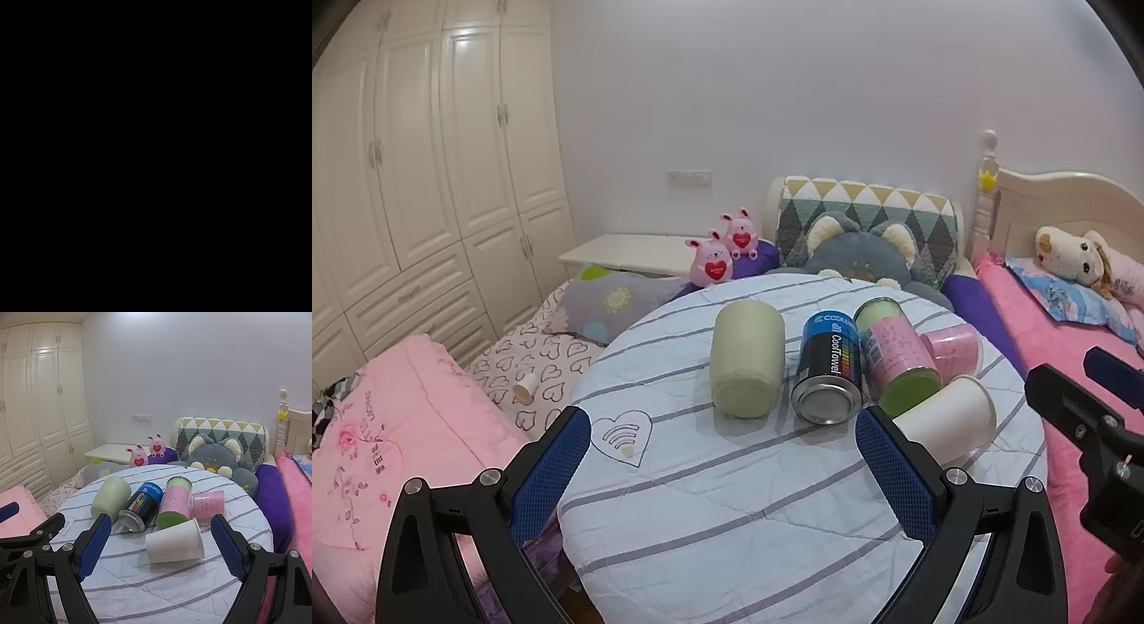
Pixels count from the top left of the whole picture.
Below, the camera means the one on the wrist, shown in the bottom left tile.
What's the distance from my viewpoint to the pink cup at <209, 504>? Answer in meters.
0.292 m.

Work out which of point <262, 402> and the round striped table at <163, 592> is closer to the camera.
The round striped table at <163, 592> is in front.

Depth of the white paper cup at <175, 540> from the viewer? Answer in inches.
That's 8.2 in.

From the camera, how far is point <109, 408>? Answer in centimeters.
Looks like 169.8 cm.

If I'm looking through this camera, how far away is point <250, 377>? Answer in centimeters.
Somewhere near 83.3 cm.

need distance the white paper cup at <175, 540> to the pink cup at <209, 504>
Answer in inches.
Just about 4.7 in.

